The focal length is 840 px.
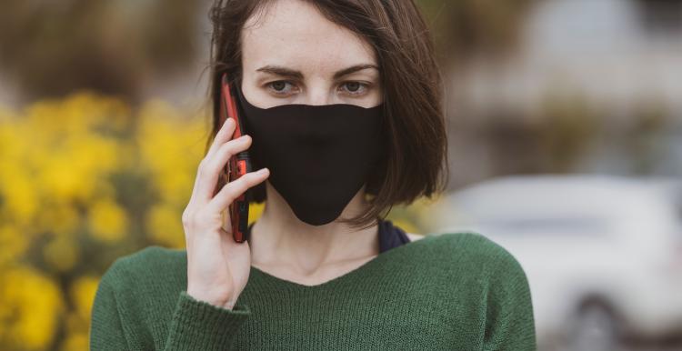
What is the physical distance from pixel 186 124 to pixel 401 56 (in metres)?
3.25

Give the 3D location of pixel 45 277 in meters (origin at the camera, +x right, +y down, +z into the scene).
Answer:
(-1.16, 0.40, 3.30)

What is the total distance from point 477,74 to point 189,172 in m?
10.6

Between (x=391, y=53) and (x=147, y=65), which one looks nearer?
(x=391, y=53)

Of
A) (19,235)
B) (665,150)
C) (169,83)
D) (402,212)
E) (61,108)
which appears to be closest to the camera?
(19,235)

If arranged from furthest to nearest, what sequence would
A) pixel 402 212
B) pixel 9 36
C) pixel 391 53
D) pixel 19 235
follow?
1. pixel 9 36
2. pixel 402 212
3. pixel 19 235
4. pixel 391 53

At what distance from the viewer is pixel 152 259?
203 centimetres

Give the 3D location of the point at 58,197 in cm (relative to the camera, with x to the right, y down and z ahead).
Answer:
(-116, 9, 345)

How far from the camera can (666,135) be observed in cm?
1430

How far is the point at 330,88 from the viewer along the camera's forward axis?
6.02 ft

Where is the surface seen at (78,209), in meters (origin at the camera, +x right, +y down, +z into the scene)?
(-1.11, 0.14, 3.55)

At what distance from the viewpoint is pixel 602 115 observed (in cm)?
1423

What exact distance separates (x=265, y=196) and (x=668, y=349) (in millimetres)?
7181

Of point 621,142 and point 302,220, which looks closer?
point 302,220

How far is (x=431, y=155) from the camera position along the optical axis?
205 cm

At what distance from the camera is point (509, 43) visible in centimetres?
1347

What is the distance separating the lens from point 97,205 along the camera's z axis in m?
3.54

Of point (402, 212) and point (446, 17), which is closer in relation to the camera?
point (402, 212)

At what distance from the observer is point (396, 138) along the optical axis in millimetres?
1956

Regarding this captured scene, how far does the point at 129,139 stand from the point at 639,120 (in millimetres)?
11663

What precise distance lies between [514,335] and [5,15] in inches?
358

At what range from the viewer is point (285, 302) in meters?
1.92

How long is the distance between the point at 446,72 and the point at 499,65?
11.7m
